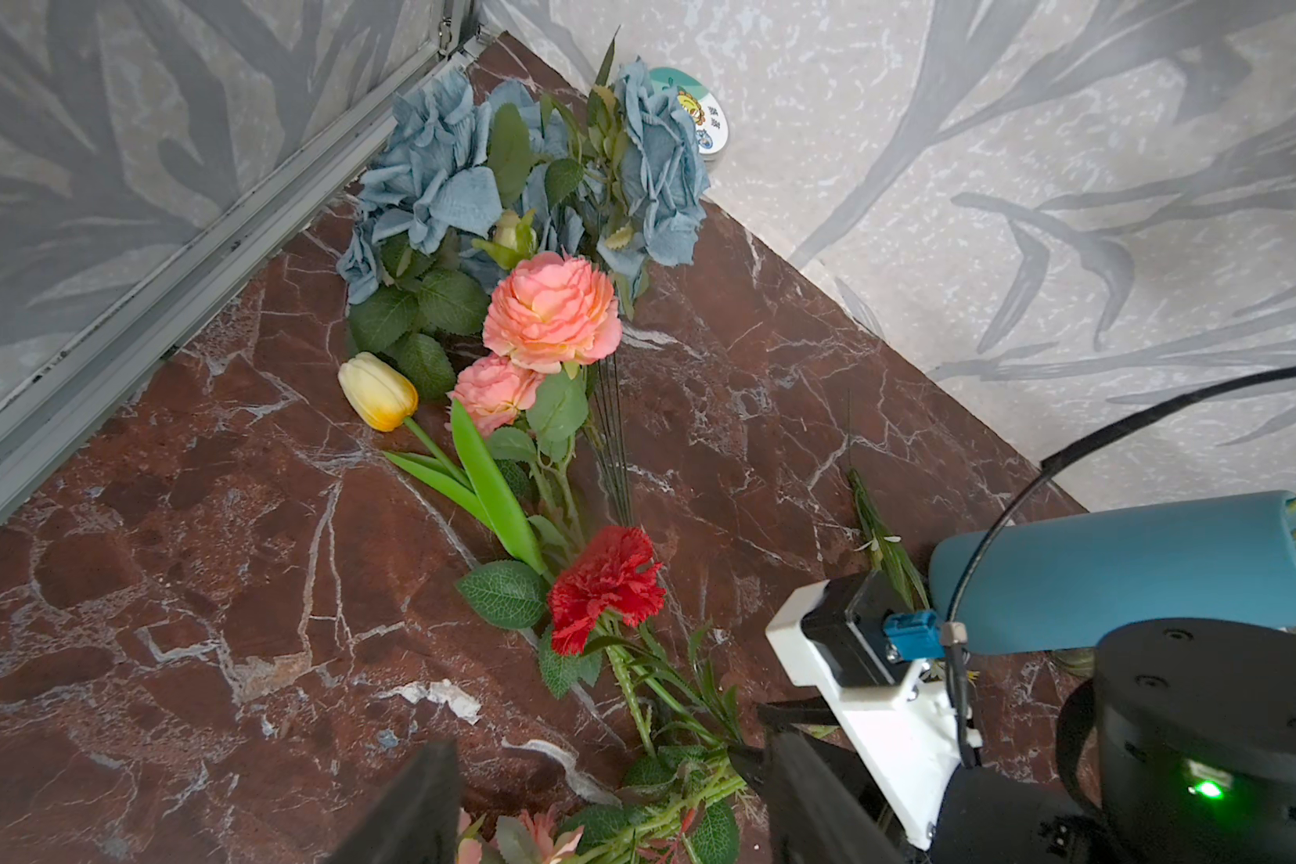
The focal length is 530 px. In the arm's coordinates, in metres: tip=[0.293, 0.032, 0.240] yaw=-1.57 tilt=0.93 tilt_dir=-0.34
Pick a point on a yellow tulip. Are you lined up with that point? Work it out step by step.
Yellow tulip: at (379, 389)
Where the gripper would land if lowered straight down: (440, 718)
Gap right in the picture ~ -0.058 m
Gap up in the picture ~ 0.162 m
Picture right, in the arm's axes = (cos(yaw), sin(yaw)) = (cos(-1.57), sin(-1.57)) = (0.001, -1.000)
Picture up, in the arm's axes = (-sin(yaw), cos(yaw)) = (1.000, 0.001)
Move = gap right * picture right + gap up * picture up = -0.058 * (0.001, -1.000) + 0.162 * (1.000, 0.001) = (0.162, 0.058) m
New position = tip + move = (0.293, 0.032) + (0.162, 0.058) = (0.455, 0.090) m
Distance to move = sqrt(0.162**2 + 0.058**2) = 0.172 m
Lined up (within 0.02 m)? 0.172 >= 0.02, so no
